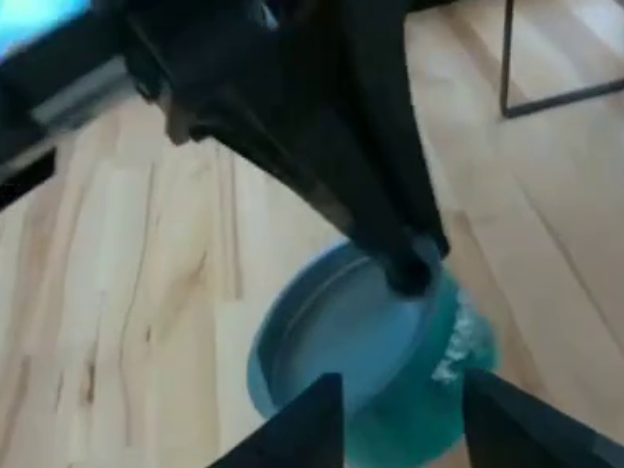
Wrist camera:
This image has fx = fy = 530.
What distance is the green-labelled can at (355, 330) from the camera at?
Answer:
7 in.
